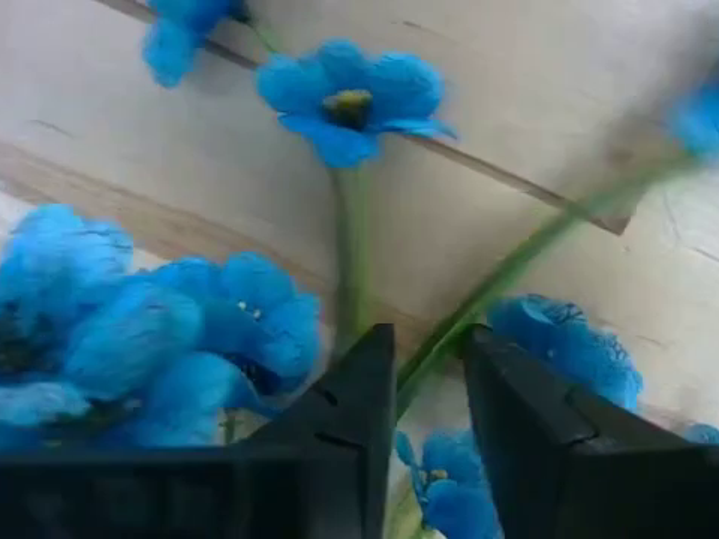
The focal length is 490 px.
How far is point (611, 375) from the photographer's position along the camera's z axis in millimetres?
86

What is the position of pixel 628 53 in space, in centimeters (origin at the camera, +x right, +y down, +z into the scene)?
(5.2, -4.2, 8.9)

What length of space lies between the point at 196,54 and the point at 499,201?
0.214ft

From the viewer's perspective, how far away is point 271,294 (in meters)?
0.09

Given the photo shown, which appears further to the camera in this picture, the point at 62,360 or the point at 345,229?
the point at 345,229

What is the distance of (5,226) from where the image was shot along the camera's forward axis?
0.345 ft

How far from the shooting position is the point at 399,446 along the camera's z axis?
10.7 centimetres

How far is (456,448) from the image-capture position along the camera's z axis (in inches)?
3.66

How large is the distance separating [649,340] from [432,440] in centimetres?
5.2

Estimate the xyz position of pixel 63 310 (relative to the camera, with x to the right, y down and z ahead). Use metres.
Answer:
(-0.043, 0.006, 0.074)

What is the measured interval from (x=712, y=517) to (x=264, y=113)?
0.298 ft

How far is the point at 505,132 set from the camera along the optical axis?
3.69 inches

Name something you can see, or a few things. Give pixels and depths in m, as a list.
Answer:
- green stem (519,270): 0.099 m

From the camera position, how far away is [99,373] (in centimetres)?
6.8

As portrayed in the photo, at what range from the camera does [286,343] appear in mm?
85

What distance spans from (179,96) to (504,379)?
0.262ft

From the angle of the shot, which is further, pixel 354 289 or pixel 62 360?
pixel 354 289
